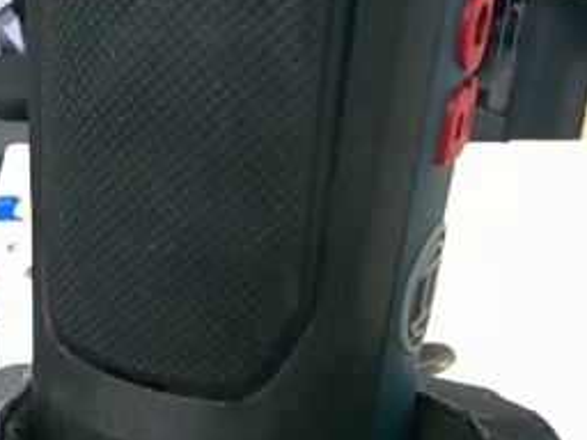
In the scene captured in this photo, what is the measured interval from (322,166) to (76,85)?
19mm

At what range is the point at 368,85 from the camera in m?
0.07

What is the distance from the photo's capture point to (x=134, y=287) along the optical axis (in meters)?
0.07

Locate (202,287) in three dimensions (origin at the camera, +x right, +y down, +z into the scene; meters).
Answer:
(-0.007, 0.005, 0.068)

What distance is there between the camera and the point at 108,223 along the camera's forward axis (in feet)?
0.23

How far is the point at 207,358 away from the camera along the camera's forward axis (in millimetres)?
70

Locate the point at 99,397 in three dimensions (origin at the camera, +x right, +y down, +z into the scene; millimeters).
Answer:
(-16, 15, 73)

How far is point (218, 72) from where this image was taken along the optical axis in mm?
64

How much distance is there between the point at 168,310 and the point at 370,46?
0.02 metres

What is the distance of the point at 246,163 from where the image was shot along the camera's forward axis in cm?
6.6

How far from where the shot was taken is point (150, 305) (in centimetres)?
7.0

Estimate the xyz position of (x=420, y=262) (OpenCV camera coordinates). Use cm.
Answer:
(1.0, 0.4, 7.5)

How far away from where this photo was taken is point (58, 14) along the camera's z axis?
67 mm

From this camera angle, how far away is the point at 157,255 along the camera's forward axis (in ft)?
0.22

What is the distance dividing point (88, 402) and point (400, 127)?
0.109ft

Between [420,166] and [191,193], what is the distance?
0.02 metres

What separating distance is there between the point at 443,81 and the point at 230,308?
0.02 metres
